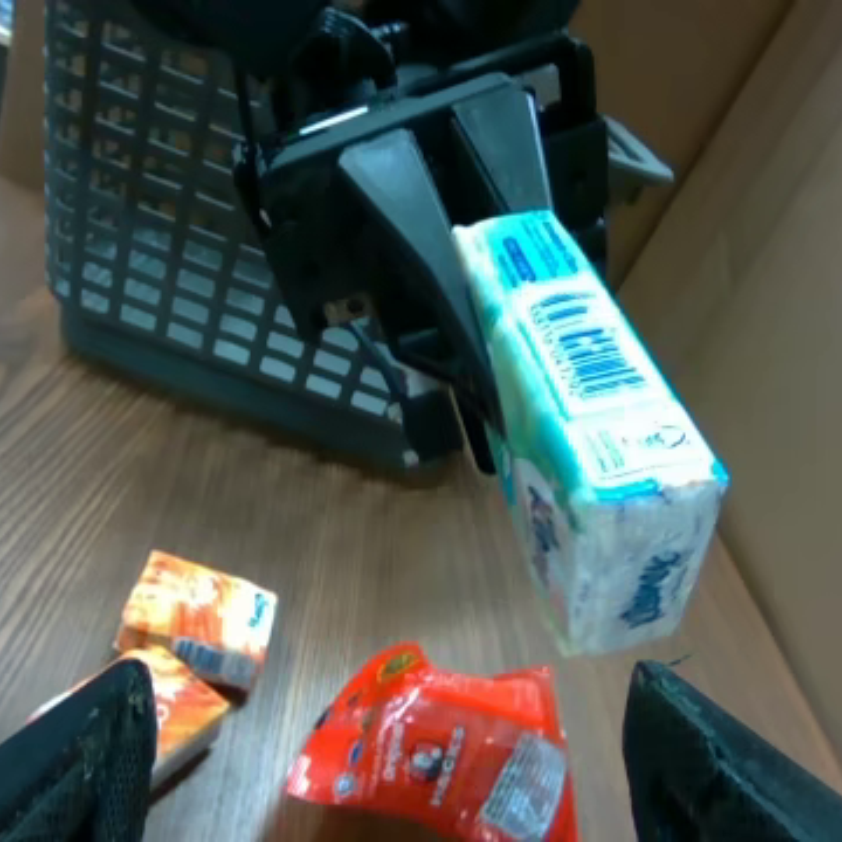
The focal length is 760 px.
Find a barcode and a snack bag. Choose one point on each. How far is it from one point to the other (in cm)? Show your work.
Barcode: pixel (574, 319), depth: about 12.9 cm
Snack bag: pixel (433, 749), depth: about 33.6 cm
Offset across the image: about 16.4 cm
Depth offset = 33.6 - 12.9 = 20.7 cm
Distance = sqrt(offset across the image^2 + depth offset^2) = sqrt(16.4^2 + 20.7^2) = 26.4 cm
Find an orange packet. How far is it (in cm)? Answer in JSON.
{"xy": [190, 702], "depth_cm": 33.4}
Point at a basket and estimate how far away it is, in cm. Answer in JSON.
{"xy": [157, 272], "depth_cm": 52.8}
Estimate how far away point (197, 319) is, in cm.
54.6
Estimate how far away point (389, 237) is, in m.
0.174
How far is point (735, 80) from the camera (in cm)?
77.0
